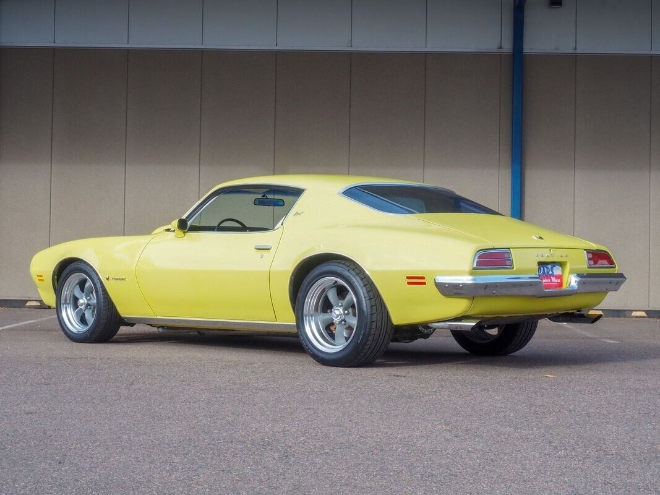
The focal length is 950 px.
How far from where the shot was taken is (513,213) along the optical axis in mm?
12531

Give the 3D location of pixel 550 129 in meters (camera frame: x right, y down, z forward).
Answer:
(2.96, -1.58, 12.81)

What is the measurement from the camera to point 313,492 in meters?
3.17

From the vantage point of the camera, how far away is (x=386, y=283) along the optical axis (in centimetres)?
575

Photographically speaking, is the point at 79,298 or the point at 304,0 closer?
the point at 79,298

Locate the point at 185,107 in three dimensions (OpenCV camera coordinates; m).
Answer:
(-1.97, -1.91, 13.06)

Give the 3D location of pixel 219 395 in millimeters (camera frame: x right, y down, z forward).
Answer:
(-573, 768, 4973)

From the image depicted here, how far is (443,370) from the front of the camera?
609 centimetres

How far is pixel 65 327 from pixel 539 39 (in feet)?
25.8

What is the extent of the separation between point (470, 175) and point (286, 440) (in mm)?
9322

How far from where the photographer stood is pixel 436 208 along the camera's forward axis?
255 inches

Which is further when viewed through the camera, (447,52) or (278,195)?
(447,52)

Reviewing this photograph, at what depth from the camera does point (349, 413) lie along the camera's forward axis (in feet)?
14.7

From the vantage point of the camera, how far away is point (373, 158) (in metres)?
12.9

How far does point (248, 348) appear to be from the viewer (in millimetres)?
7371

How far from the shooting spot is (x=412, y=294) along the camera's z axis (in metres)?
5.66

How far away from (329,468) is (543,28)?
10387 millimetres

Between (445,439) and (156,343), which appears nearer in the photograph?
(445,439)

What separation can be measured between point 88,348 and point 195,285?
108 cm

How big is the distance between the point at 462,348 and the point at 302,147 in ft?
19.4

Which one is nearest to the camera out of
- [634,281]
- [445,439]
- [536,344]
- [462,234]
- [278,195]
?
[445,439]

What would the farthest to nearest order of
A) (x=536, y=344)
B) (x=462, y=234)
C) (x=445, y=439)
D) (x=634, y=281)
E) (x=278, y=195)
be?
(x=634, y=281) > (x=536, y=344) > (x=278, y=195) > (x=462, y=234) > (x=445, y=439)

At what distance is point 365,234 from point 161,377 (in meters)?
1.53
